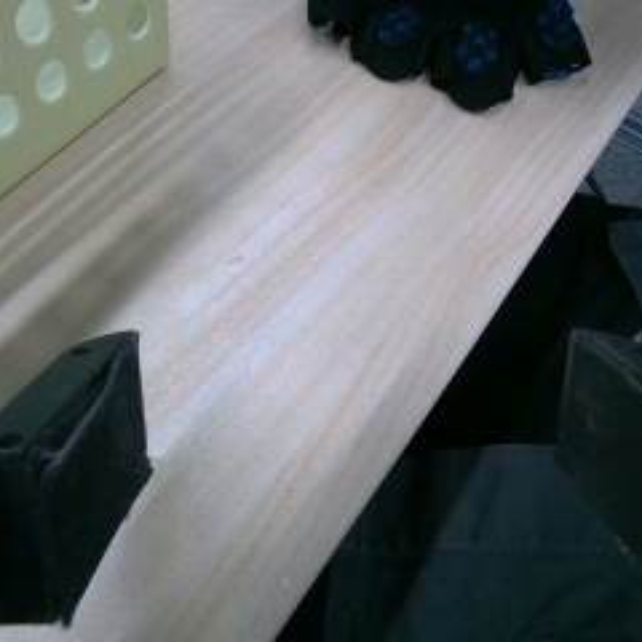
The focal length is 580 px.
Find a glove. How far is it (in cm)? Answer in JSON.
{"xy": [466, 41], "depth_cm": 17.9}
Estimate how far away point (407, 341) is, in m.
0.140
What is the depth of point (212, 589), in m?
0.109
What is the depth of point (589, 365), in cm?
9.1
